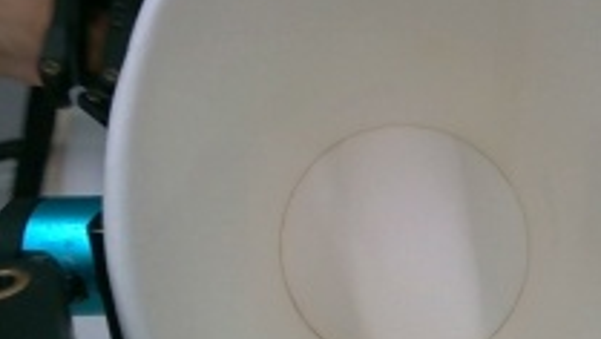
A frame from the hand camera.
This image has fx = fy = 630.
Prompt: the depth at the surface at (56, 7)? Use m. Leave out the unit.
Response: 0.266

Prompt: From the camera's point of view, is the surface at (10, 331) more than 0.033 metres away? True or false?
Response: True

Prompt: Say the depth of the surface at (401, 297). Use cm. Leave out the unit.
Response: 10.8

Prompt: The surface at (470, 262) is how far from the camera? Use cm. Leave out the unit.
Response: 10.8

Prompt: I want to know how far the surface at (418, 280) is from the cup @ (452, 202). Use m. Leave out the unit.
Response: 0.016

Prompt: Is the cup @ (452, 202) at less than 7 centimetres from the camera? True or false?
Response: False

